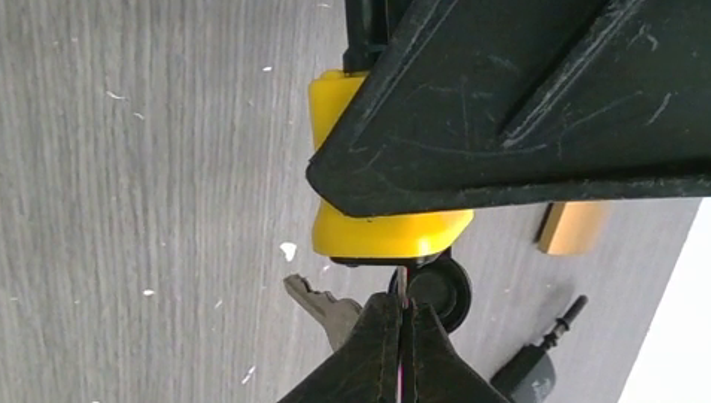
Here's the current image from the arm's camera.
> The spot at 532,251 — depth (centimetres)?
43.7 cm.
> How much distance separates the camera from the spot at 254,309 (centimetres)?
29.0 cm.
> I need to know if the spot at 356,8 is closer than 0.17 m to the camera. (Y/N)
Y.
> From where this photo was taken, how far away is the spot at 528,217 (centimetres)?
41.3 cm.
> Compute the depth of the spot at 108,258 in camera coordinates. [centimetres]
23.4 cm.
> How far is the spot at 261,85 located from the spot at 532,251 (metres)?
0.260 m.
